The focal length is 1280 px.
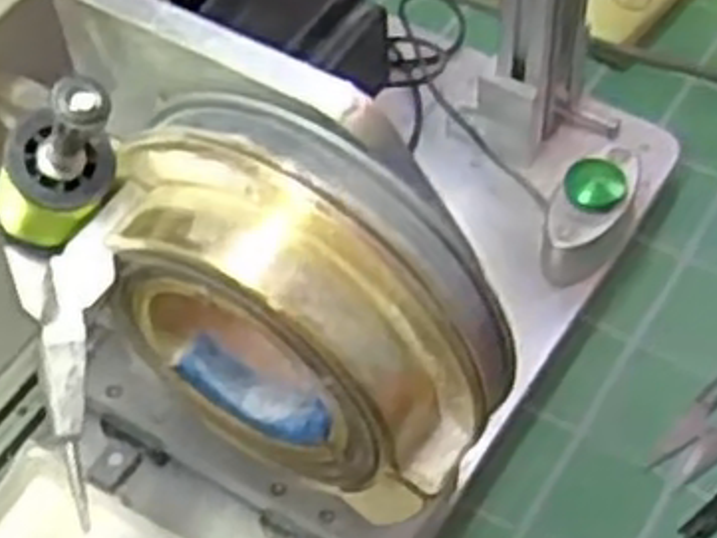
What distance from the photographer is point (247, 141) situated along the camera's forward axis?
0.307m

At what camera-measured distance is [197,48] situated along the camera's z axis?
0.323 m

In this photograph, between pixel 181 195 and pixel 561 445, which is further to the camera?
pixel 561 445

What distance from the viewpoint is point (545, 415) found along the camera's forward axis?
49.0cm

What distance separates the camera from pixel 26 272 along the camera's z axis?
348mm

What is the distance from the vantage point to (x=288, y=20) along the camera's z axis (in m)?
0.450

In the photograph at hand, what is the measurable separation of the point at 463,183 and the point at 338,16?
0.114 metres

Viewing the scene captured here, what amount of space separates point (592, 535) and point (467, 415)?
0.160m

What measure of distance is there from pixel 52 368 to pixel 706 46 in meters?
0.404

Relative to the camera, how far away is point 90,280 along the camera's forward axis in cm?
32.3

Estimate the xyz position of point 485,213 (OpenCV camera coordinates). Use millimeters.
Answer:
(53, -23, 533)

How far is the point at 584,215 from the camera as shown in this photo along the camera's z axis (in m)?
0.486

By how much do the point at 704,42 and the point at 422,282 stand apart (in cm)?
36.0

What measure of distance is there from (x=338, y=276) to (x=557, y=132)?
10.35 inches

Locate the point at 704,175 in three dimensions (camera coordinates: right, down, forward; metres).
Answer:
(0.149, -0.040, 0.553)

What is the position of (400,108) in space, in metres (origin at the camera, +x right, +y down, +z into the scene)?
(0.018, -0.069, 0.553)

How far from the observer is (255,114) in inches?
12.34

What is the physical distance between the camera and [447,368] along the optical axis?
316 mm

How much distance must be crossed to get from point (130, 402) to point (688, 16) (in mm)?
331
